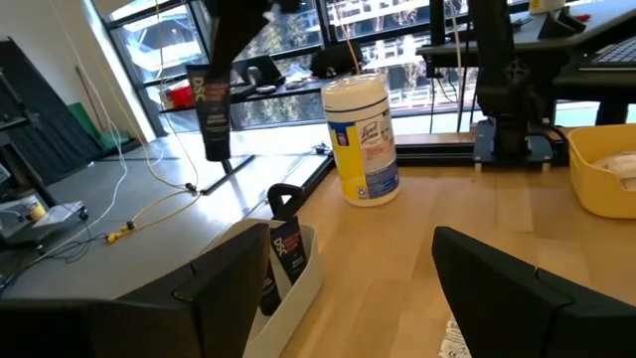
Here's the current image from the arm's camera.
Prompt: teleop check: sideways distance from claw to the small dark tube seen at 288,247? No need to be exact. Use a full sentence.
Response: The left/right displacement of the small dark tube seen at 288,247 relative to the tool tip is 5cm left.

Prompt: Where does the small dark tube seen at 288,247 lie vertically with respect to the gripper's line of approach, according to the wrist camera? No need to be exact. Use a full sentence.
Response: In the gripper's own frame, the small dark tube seen at 288,247's up/down displacement from the approach line is 16cm down.

Prompt: At what distance from the camera does the small dark tube seen at 288,247 appear? No need to be exact. Use a full sentence.
Response: The small dark tube seen at 288,247 has a depth from the camera of 40cm.

